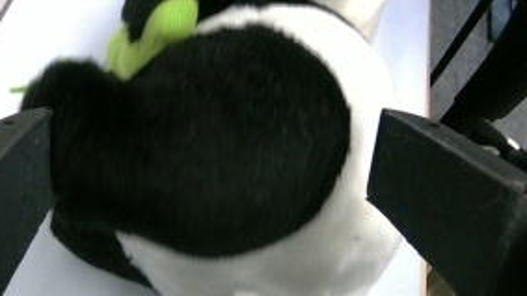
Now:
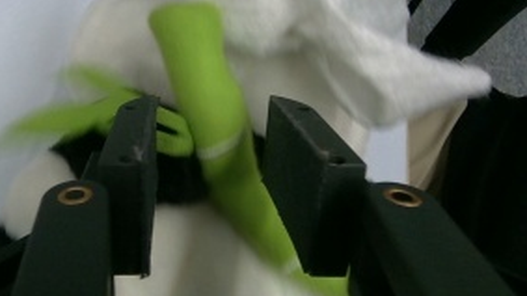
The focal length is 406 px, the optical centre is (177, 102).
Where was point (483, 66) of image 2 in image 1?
[522, 138]
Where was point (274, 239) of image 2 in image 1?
hidden
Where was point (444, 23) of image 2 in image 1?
[472, 83]
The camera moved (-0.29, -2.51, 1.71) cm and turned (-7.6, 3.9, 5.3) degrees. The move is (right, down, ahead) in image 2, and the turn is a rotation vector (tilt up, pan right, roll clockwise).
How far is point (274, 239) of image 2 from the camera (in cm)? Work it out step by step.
Same point in image 1: hidden, so can't triangulate
Depth ≈ 9.6 cm
